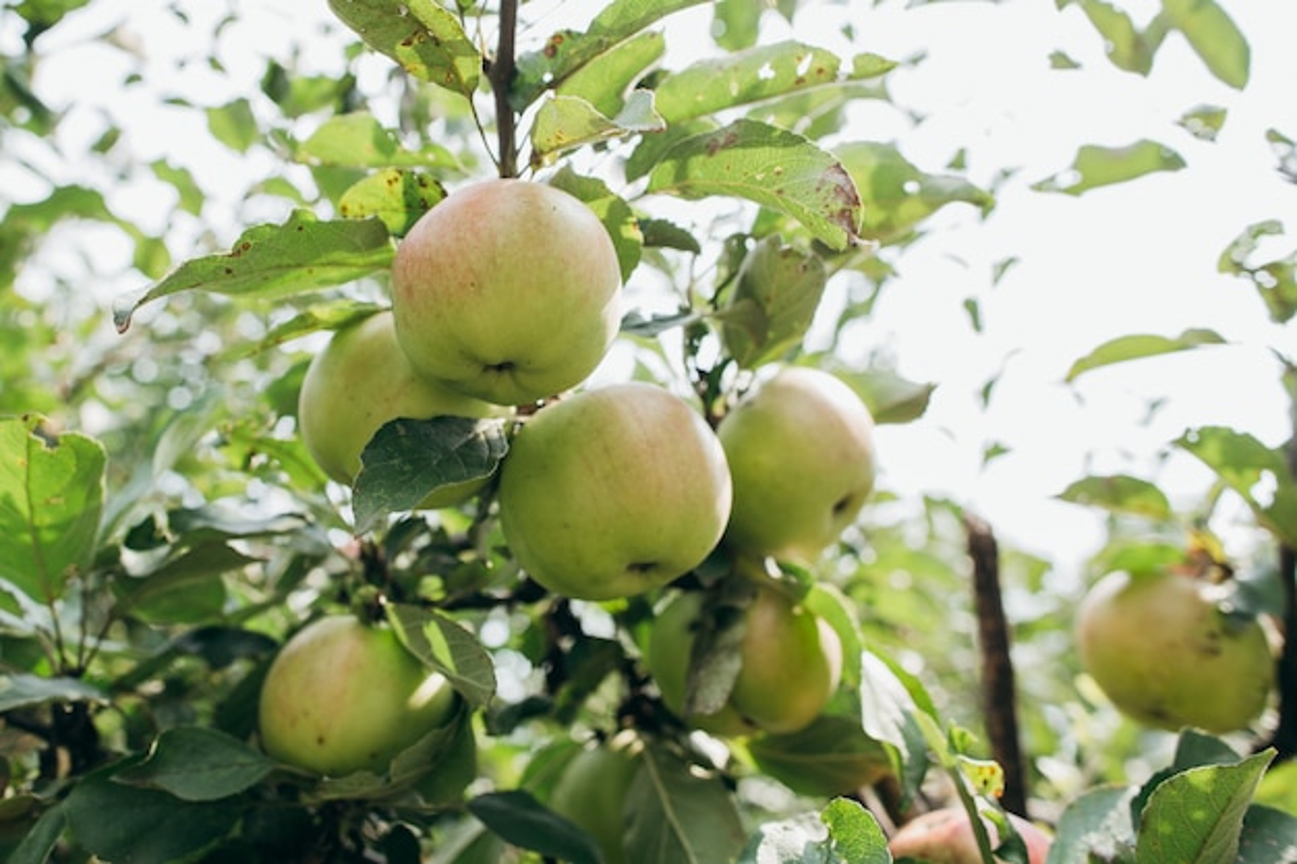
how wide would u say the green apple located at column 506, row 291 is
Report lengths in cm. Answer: Just about 7.0 centimeters.
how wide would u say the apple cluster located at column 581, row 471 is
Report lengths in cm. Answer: Just about 19.2 centimeters.
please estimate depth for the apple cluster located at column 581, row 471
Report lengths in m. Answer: Maybe 0.546 meters.
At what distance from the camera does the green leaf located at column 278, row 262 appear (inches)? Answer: 20.8 inches.
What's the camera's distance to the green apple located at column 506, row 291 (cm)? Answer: The depth is 49.5 centimeters.
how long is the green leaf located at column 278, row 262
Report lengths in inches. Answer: close to 3.6 inches
